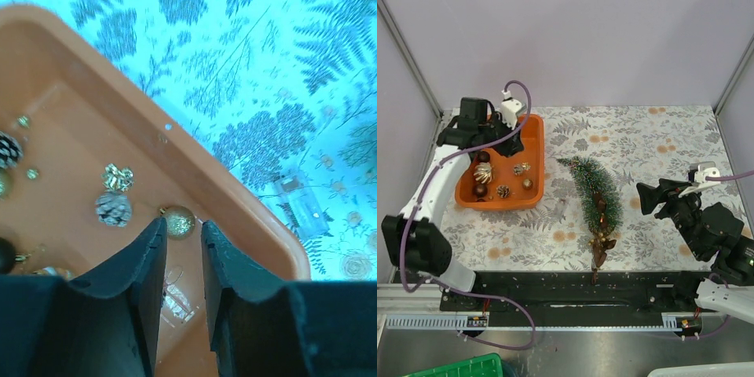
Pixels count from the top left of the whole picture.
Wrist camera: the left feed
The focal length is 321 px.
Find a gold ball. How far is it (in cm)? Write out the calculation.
Pixel: (179, 222)
Edges: (173, 205), (186, 237)
Apparent size = sqrt((186 - 173)^2 + (237 - 205)^2) = 35 px
Real size: about 3.9 cm
Distance = focal length * real size / apparent size = 321 * 3.9 / 35 = 35.8 cm
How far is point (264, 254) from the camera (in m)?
0.302
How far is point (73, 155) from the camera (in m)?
0.374
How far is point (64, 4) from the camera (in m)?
0.393
